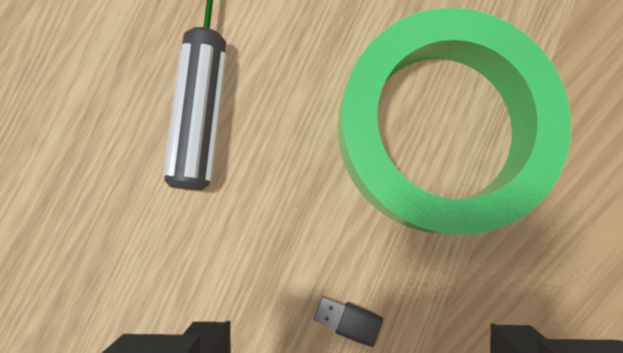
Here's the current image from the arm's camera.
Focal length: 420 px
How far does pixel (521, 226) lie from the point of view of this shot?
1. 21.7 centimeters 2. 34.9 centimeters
1
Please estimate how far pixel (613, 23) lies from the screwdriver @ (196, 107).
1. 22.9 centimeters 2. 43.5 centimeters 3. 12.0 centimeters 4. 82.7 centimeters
1
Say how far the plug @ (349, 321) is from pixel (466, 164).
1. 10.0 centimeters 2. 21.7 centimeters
1
